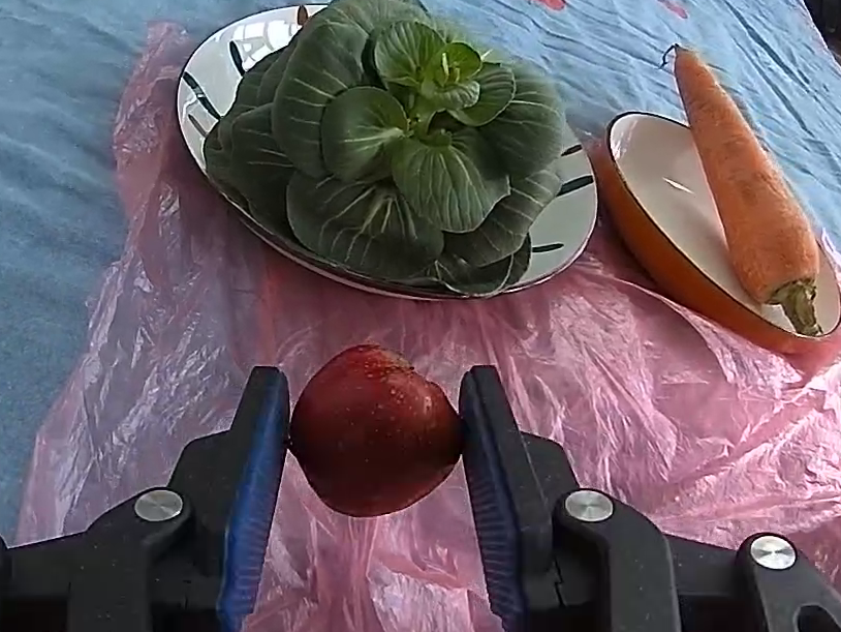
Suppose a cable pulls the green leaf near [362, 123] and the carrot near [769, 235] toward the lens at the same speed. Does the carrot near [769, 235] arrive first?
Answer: No
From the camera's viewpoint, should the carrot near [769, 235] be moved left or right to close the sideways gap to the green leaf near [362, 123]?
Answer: Left
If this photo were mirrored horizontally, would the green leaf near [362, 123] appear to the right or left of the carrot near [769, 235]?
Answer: Right
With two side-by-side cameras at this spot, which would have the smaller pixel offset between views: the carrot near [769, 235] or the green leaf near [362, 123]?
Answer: The carrot
